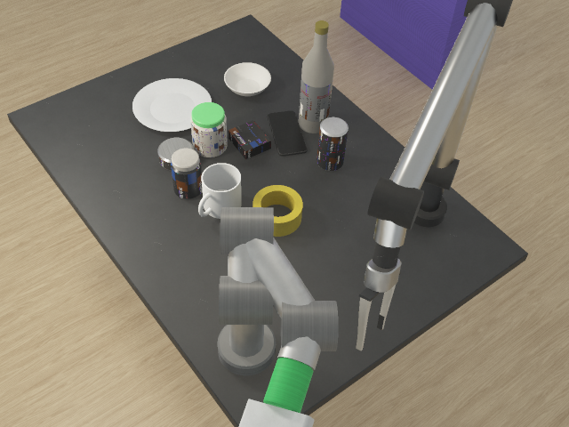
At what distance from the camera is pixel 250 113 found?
1875mm

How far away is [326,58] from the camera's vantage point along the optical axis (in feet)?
5.516

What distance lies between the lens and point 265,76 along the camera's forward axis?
193.4 cm

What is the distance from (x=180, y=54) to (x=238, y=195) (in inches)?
23.05

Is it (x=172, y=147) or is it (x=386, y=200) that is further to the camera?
(x=172, y=147)

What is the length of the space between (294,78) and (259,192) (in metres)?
0.462

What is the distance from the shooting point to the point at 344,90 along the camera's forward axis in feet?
9.510

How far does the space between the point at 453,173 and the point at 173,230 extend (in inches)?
24.50

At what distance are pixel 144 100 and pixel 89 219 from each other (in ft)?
1.284

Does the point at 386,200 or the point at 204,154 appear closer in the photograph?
the point at 386,200

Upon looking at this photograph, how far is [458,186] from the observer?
2593 mm

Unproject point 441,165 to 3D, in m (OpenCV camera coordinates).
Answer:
(0.331, -0.100, 1.533)

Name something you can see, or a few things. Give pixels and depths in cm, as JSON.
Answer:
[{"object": "mug", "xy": [220, 181], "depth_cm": 168.0}, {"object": "box", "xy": [249, 140], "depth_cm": 177.2}, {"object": "plate", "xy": [169, 104], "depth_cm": 187.9}, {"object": "can", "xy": [332, 143], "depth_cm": 168.0}]

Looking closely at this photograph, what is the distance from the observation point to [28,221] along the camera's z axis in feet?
7.957

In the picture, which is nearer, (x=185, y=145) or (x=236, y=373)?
(x=236, y=373)

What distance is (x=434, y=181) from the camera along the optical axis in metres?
1.551

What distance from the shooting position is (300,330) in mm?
1217

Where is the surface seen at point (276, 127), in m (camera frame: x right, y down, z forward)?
(-0.019, -0.216, 1.834)
